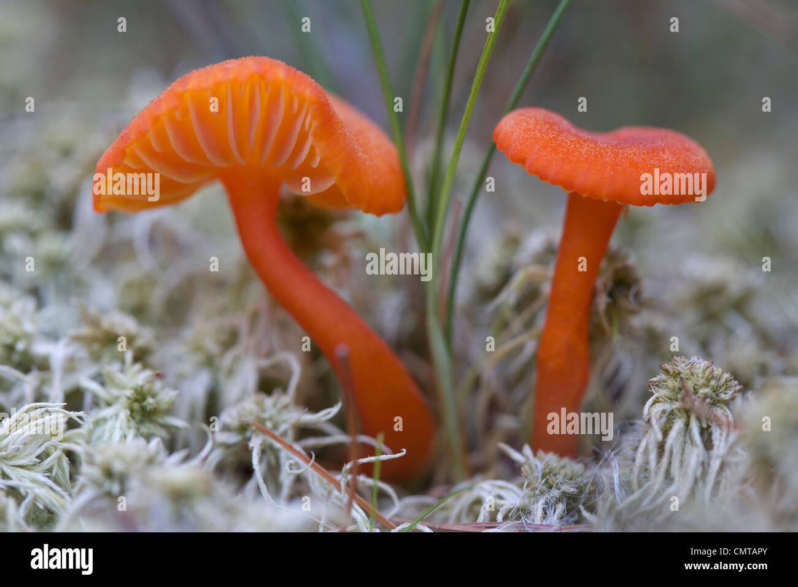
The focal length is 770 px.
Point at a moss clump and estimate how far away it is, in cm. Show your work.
Pixel: (685, 429)
Edges: (664, 497), (704, 360)
Size in pixels = √((704 - 664)² + (497 - 360)²) = 143 px
Physical size ≈ 1.3 cm
Depth = focal length × physical size / size in pixels = 770 × 1.3 / 143 = 7.0 cm
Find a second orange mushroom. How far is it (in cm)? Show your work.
Pixel: (589, 233)
Edges: (543, 448), (613, 132)
Size in pixels = √((613 - 543)² + (448 - 132)²) = 324 px
Physical size ≈ 3.1 cm
Depth = focal length × physical size / size in pixels = 770 × 3.1 / 324 = 7.4 cm
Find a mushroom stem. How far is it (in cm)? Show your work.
Pixel: (334, 328)
Edges: (228, 175), (427, 462)
Size in pixels = √((427 - 228)² + (462 - 175)²) = 349 px
Physical size ≈ 3.7 cm
Depth = focal length × physical size / size in pixels = 770 × 3.7 / 349 = 8.2 cm
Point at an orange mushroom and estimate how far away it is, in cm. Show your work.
Pixel: (253, 169)
Edges: (189, 76), (431, 443)
Size in pixels = √((431 - 189)² + (443 - 76)²) = 440 px
Physical size ≈ 4.3 cm
Depth = focal length × physical size / size in pixels = 770 × 4.3 / 440 = 7.5 cm
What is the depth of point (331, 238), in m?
0.095
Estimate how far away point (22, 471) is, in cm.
7.1
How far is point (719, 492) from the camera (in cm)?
6.7
